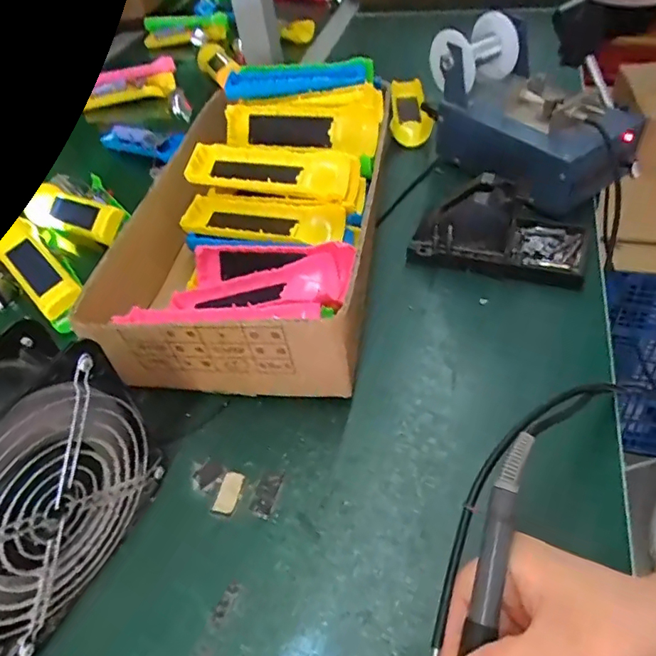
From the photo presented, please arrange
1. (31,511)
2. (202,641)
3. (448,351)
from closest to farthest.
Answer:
(31,511), (202,641), (448,351)

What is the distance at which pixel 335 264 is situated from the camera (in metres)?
0.449

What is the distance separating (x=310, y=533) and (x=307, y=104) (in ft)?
1.325

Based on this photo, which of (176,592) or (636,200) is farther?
(636,200)

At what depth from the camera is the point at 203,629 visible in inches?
12.71

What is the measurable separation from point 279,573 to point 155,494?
11.1cm

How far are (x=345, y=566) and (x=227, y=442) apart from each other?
130 millimetres

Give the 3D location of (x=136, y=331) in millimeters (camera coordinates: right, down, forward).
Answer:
(-138, 2, 383)

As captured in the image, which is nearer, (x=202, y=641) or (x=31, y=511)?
(x=31, y=511)

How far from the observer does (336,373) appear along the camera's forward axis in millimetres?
394

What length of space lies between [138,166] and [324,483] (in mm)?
578

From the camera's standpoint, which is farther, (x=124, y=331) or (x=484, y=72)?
(x=484, y=72)

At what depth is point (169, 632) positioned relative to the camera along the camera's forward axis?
32.3 cm

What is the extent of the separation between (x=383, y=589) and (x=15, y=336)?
0.872 ft

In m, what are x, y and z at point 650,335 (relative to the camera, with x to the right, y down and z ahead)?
(0.545, 0.013, 0.900)

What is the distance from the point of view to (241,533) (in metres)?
0.359

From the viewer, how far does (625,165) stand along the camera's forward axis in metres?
0.533

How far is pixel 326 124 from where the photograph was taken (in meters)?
0.539

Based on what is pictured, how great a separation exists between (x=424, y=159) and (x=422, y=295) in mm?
253

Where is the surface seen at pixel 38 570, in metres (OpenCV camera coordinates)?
(-0.162, 0.136, 0.297)

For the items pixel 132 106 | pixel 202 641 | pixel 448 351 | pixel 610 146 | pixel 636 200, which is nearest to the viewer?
pixel 202 641

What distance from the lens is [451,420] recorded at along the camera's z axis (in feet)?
1.321

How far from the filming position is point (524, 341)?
45.9 cm
